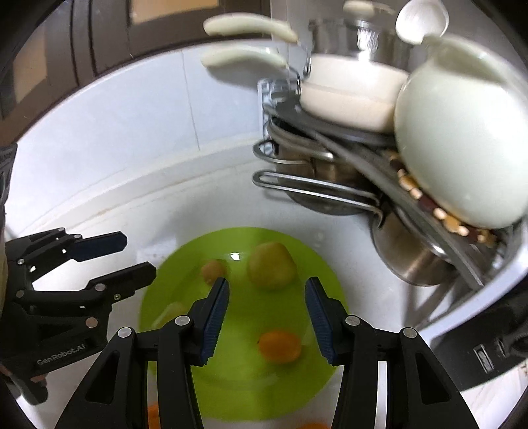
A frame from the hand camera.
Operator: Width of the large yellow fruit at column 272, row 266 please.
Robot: About 50 mm.
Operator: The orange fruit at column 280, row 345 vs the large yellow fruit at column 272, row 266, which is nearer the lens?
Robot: The orange fruit sits closer.
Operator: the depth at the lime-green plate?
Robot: I'd estimate 198 mm.
